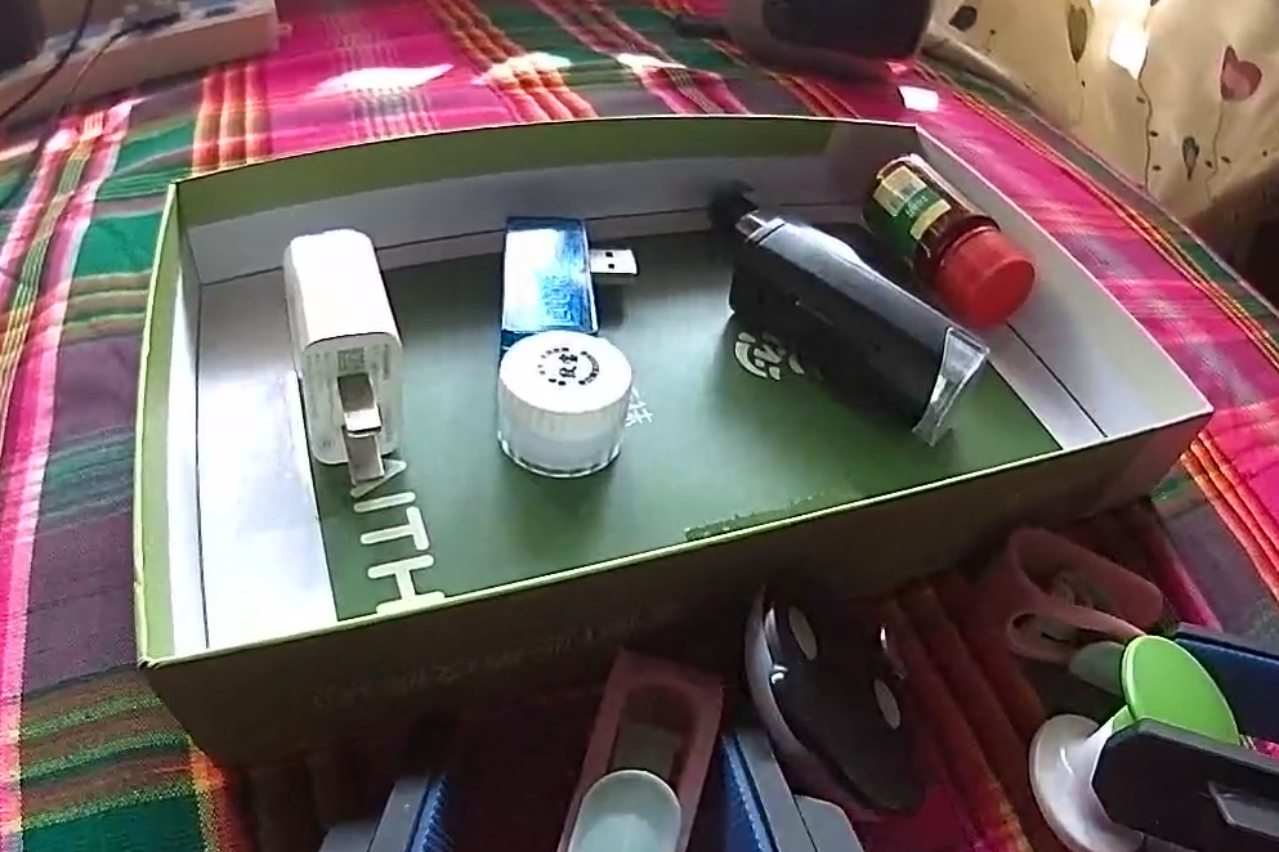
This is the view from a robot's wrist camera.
Tell me the distance from the viewpoint to the blue USB stick. Use mm. Just the number.
184
How wide should I open the fingers to get around the white charger in mm? Just the number.
20
Find the distance between the round black remote at (824, 700) and the power strip at (71, 70). Use mm. Just the number.
428
Compare the depth of the white charger and the pale oval inset. Which is farther?
white charger
Estimate depth: the power strip. Use mm. Just the number.
288
From where this photo was taken, how far away is the round black remote in mm? Just the number.
114
